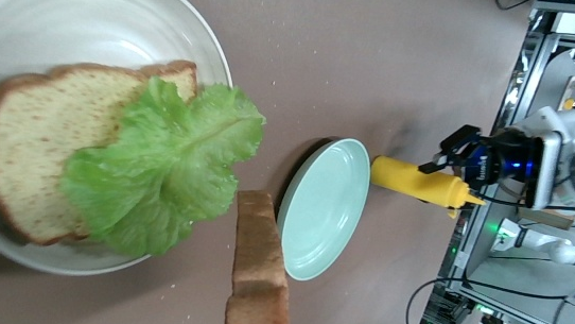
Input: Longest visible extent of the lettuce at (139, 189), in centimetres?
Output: 16 cm
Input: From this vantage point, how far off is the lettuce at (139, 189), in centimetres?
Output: 29 cm
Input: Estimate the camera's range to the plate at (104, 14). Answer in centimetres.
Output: 26 cm
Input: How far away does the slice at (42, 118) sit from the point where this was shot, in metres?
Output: 0.24 m
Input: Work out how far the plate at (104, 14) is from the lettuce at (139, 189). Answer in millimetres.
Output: 113 mm
